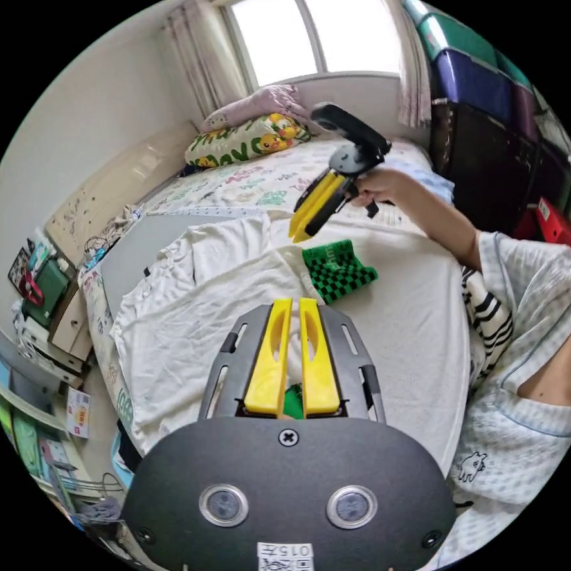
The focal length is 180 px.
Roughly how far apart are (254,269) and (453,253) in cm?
61.8

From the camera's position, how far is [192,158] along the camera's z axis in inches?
79.89

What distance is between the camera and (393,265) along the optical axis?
1.352 feet

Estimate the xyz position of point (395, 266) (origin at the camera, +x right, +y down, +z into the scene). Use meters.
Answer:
(0.282, -0.051, 0.410)

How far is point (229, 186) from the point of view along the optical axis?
122.7 centimetres

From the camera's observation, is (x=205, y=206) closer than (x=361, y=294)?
No

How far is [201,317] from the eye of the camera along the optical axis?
1.502 feet

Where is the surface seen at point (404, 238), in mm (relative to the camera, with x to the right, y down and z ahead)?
(363, -149, 470)

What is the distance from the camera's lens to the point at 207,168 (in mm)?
2101

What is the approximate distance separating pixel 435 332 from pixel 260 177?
53.37 inches

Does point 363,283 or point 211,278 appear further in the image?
point 211,278

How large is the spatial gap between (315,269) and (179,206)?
1.49 m

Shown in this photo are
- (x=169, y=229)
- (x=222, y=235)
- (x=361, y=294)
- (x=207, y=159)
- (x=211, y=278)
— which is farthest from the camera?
(x=207, y=159)

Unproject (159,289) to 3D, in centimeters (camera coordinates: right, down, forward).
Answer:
(-53.6, 0.9, 66.0)

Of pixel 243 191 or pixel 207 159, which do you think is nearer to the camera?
pixel 243 191

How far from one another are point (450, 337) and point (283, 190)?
98.0cm

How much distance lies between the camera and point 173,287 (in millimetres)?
632

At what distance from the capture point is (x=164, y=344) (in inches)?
18.74

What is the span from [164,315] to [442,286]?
85.8cm

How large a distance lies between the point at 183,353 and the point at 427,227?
75.9 centimetres

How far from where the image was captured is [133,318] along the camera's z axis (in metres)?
0.61

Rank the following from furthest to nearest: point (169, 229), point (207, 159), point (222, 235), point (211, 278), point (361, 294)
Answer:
point (207, 159) → point (169, 229) → point (222, 235) → point (211, 278) → point (361, 294)

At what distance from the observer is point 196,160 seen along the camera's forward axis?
2.03 meters
